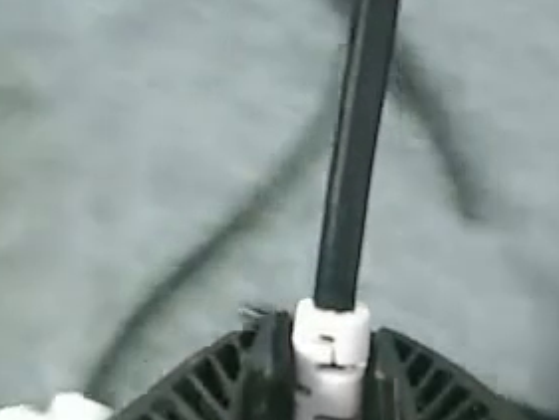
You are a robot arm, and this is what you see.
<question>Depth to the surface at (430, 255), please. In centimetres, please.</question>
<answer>About 22.2cm.</answer>
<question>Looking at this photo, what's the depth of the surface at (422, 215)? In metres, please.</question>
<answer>Roughly 0.226m.</answer>
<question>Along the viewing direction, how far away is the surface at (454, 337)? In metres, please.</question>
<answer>Its depth is about 0.214m.</answer>
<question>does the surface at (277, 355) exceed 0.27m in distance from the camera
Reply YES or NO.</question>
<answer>NO.</answer>
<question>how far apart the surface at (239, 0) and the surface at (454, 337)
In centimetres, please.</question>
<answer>Roughly 11.3cm in a straight line.</answer>
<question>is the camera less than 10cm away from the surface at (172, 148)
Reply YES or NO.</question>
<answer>NO.</answer>
